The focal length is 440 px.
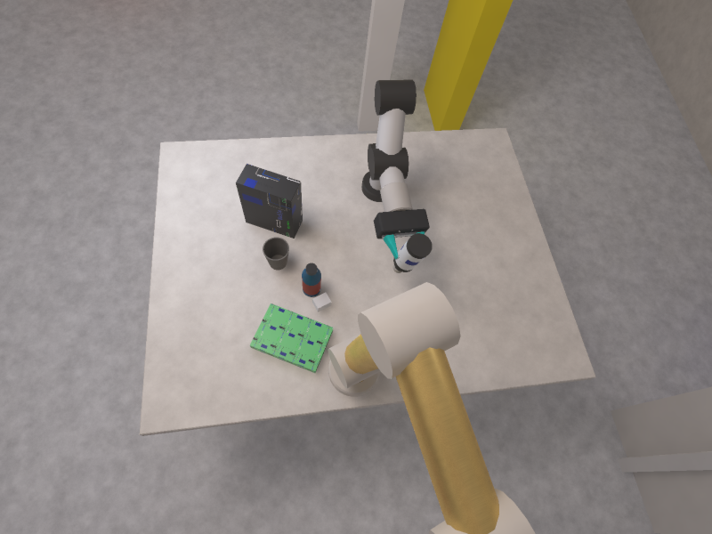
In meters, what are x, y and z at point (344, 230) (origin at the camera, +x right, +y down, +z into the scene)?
(-0.034, -0.109, 1.334)

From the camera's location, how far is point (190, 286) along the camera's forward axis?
121.5 centimetres

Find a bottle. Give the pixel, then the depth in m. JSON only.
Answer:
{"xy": [412, 253], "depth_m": 1.000}

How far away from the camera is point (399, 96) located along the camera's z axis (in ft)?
3.518

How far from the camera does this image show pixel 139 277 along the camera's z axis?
6.404 feet

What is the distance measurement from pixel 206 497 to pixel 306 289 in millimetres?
973

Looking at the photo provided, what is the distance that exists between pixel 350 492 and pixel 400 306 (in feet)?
4.339

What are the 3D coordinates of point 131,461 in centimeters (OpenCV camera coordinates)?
(-83.5, 72.2, 163.6)

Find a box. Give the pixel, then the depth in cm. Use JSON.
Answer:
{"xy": [271, 200], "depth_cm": 116.1}

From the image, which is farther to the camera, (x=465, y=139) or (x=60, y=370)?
(x=60, y=370)

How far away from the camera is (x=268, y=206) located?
118.9 cm

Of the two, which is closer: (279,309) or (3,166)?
(279,309)

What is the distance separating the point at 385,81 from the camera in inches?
42.57

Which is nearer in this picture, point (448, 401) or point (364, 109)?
point (448, 401)

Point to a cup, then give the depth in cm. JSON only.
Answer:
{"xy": [276, 252], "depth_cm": 126.4}

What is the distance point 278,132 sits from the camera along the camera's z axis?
93.68 inches

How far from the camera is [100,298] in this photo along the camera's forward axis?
1.895m

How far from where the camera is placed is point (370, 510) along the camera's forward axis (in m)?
1.633

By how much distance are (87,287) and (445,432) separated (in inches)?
73.08

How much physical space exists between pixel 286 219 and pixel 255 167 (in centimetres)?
15.9
